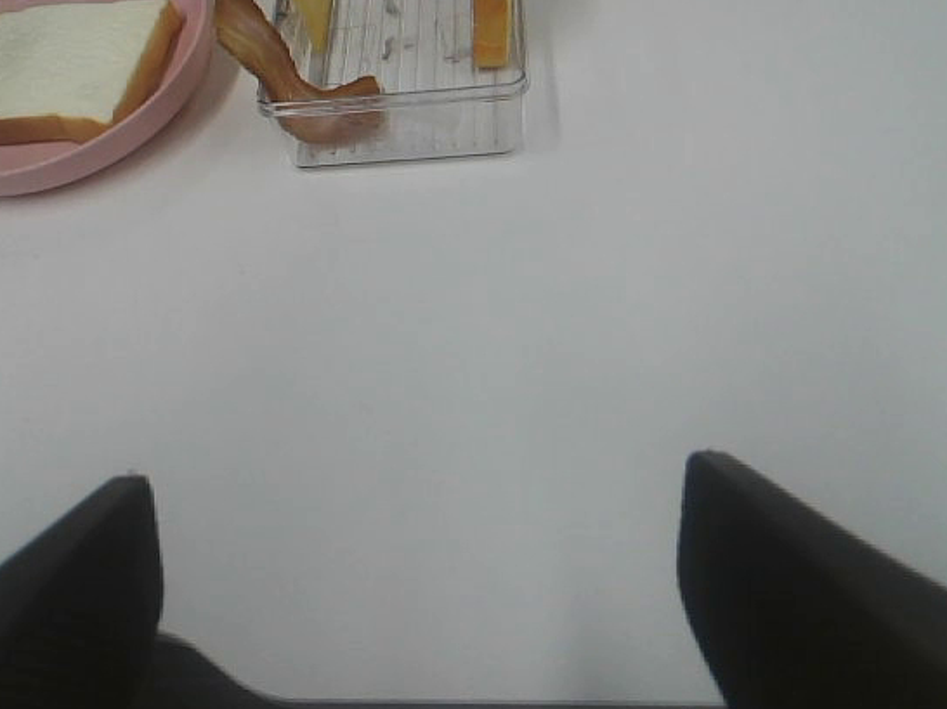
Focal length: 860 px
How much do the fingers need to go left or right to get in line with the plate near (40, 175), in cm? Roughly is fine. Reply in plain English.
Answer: Lining my fingers up with the plate near (40, 175) takes a sideways move of 18 cm left.
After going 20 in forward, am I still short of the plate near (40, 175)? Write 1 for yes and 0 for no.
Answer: 0
